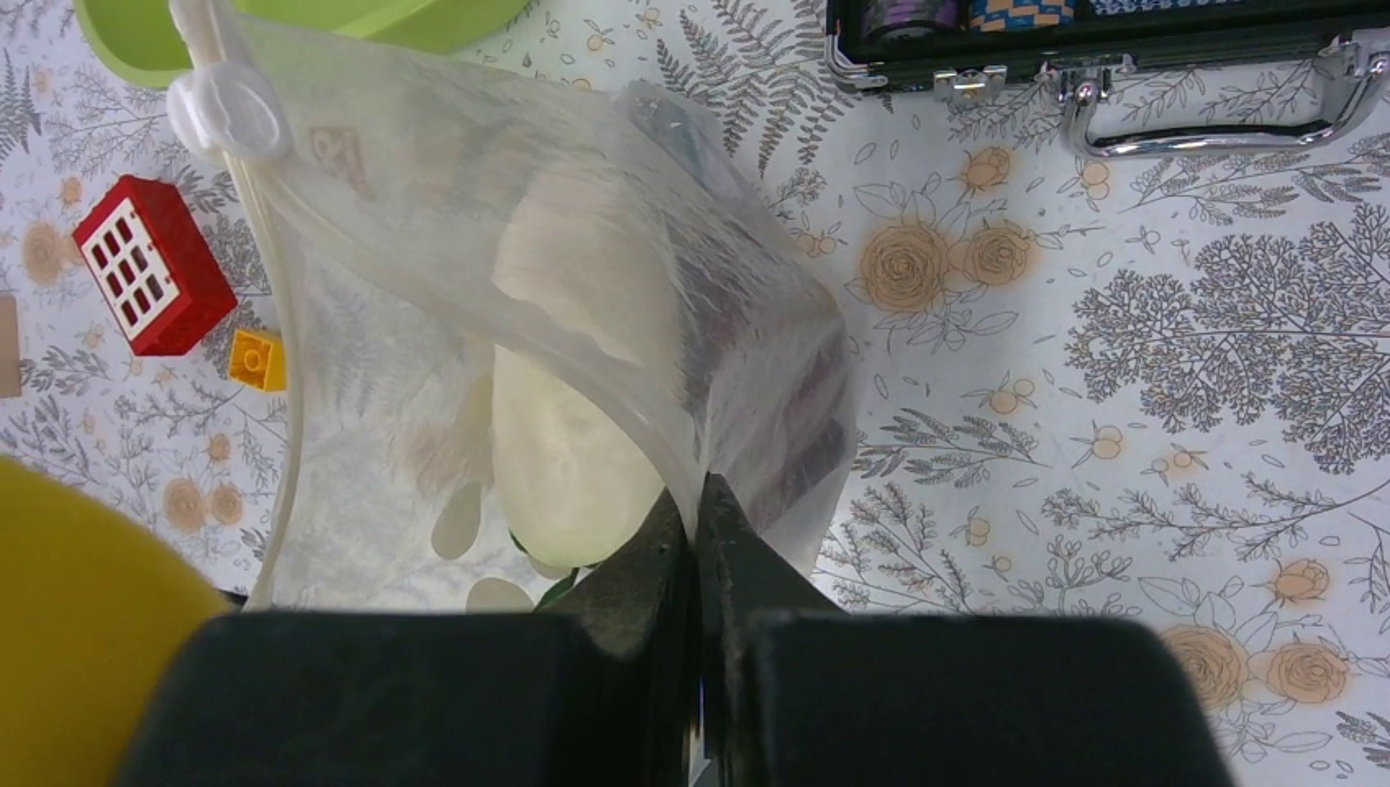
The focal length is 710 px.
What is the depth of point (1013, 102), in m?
0.315
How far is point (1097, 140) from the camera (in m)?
0.305
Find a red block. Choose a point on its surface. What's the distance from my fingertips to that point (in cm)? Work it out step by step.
Where the fingertips would meet: pixel (697, 488), depth ≈ 14.9 cm
Red block: pixel (151, 263), depth ≈ 43.7 cm
Ahead = object depth - fingertip depth = 43.7 - 14.9 = 28.8 cm
Right of the fingertips ≈ -34.3 cm
Down from the fingertips ≈ -10.5 cm
Total distance = √(ahead² + right² + down²) = √(28.8² + (-34.3)² + (-10.5)²) = 46.0 cm
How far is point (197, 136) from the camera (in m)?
0.113
